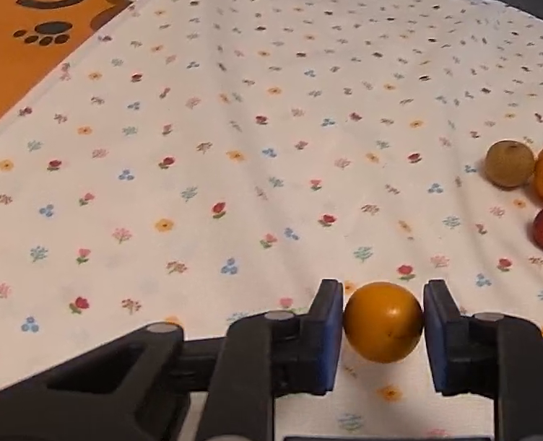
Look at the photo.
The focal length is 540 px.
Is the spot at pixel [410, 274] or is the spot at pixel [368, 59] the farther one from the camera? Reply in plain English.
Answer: The spot at pixel [368, 59] is the more distant one.
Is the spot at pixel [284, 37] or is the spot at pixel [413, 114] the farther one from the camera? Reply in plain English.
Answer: The spot at pixel [284, 37] is the more distant one.
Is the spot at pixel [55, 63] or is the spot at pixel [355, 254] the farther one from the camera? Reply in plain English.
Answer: The spot at pixel [55, 63] is the more distant one.
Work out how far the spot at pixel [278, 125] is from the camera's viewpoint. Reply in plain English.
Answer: It's about 0.292 meters away.
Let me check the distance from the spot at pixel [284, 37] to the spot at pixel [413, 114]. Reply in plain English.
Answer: I'd say 0.118 meters.
